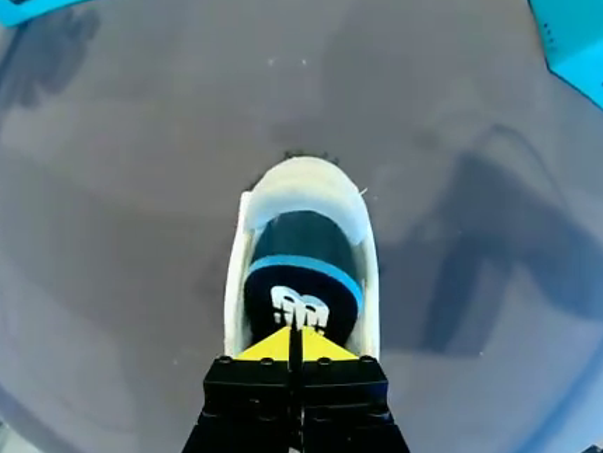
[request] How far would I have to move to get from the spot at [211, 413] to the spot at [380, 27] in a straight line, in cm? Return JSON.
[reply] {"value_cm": 29.5}
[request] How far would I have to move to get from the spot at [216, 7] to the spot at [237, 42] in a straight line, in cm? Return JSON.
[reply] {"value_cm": 5.2}
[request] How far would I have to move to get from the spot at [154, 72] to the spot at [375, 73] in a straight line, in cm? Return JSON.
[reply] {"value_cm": 19.2}
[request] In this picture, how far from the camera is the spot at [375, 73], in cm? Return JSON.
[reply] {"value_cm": 21.9}
